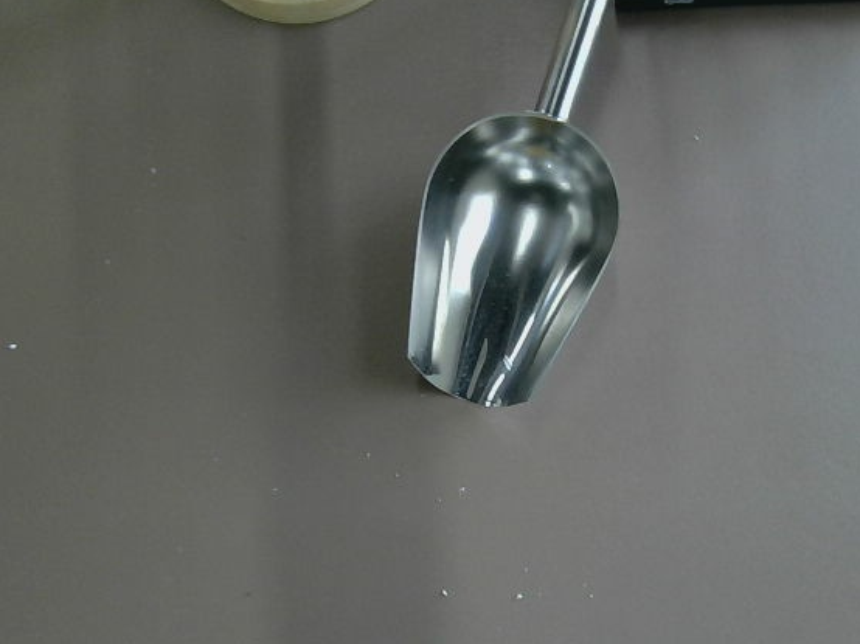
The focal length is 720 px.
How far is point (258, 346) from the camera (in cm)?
39.4
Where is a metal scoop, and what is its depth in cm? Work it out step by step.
Pixel: (511, 286)
Endpoints: (425, 185), (617, 206)
Size in the image = sqrt((617 - 425)^2 + (206 - 185)^2) = 193 px
Physical size ≈ 9.2 cm
Depth = focal length * physical size / size in the image = 720 * 9.2 / 193 = 34.3 cm
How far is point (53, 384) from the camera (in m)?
0.398
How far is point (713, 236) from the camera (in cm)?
38.4
